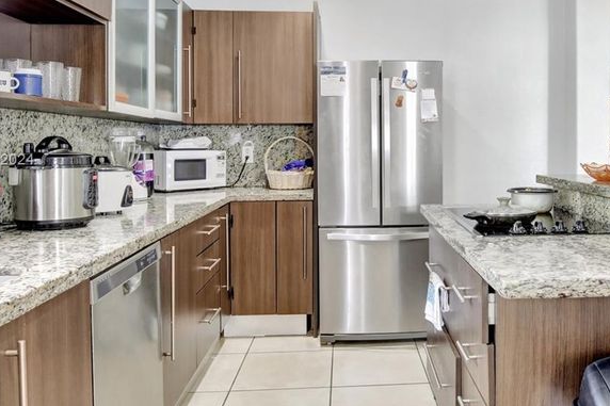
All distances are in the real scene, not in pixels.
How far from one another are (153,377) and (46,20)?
1563mm

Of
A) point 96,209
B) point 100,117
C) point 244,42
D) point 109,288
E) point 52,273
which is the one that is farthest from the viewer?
point 244,42

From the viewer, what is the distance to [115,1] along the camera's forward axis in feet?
8.40

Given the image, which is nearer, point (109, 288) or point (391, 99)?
point (109, 288)

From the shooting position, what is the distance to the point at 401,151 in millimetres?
3224

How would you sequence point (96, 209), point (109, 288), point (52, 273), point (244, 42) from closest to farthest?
point (52, 273)
point (109, 288)
point (96, 209)
point (244, 42)

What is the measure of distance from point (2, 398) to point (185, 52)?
2.79 m

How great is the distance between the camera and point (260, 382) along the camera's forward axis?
9.52ft

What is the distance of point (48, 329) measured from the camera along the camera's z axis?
56.1 inches

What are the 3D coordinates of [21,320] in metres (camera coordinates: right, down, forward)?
(-0.62, 0.26, 1.33)

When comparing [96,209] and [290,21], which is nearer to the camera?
[96,209]

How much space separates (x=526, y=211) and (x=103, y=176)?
1.83 m

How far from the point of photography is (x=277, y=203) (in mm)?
3463

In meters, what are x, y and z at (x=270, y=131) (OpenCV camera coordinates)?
(-0.24, -0.54, 4.03)

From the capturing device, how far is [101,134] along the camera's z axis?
10.8 ft

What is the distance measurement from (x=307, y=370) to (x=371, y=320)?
1.74ft

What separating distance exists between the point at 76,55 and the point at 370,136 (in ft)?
5.25

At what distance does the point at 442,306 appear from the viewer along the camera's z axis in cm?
209

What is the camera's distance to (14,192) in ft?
7.37

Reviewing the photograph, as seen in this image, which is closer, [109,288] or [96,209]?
[109,288]

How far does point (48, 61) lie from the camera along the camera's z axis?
95.6 inches

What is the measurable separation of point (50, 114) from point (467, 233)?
203cm

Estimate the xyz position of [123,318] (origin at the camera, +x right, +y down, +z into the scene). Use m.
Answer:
(-0.56, 0.36, 1.85)
